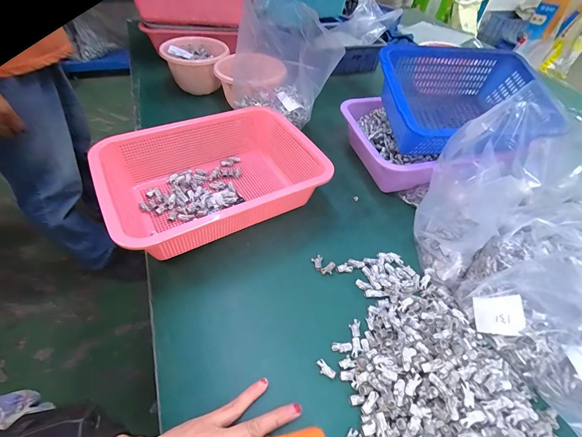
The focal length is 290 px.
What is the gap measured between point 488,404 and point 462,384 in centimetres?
2.8

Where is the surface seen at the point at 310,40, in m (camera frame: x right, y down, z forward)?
(0.034, -0.306, 0.500)

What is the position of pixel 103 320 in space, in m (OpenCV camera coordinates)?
(-0.665, 0.359, 1.027)

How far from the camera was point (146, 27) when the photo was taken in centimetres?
60.8

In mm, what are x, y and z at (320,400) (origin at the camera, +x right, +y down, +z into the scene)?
(30, 188, 301)

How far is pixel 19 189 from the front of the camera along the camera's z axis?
31.31 inches

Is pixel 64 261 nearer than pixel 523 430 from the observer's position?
No

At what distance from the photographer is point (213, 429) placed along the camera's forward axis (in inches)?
10.23

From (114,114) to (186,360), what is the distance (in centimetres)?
152.9

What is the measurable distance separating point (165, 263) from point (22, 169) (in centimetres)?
71.1

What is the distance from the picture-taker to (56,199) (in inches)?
33.47

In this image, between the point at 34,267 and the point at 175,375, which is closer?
the point at 175,375

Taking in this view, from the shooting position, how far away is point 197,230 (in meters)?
0.334

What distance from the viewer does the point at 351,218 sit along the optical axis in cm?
47.2

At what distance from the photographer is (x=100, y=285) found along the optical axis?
1.063 metres

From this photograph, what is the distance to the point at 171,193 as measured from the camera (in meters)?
0.444

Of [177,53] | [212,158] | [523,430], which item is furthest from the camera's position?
[177,53]

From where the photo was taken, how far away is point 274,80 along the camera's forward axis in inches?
22.20

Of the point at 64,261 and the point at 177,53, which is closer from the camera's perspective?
the point at 177,53

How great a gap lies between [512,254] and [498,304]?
0.086m

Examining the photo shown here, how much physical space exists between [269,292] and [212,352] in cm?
9.5

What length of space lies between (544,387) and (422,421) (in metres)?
0.150

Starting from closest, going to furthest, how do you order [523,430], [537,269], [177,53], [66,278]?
[523,430]
[537,269]
[177,53]
[66,278]
